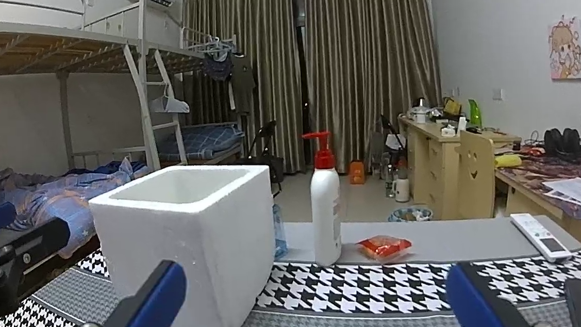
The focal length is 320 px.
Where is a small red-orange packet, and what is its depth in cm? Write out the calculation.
Pixel: (384, 247)
Opposite edges: (357, 244), (406, 253)
Apparent span = √((406 - 357)² + (253 - 244)²) = 50 px
True span ≈ 7.8 cm
Depth = focal length · true span / apparent span = 320 · 7.8 / 50 = 49.9 cm
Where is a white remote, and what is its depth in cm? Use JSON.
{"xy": [539, 237], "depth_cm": 43.7}
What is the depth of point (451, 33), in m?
2.87
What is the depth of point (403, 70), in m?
3.63
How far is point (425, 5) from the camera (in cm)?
340.1
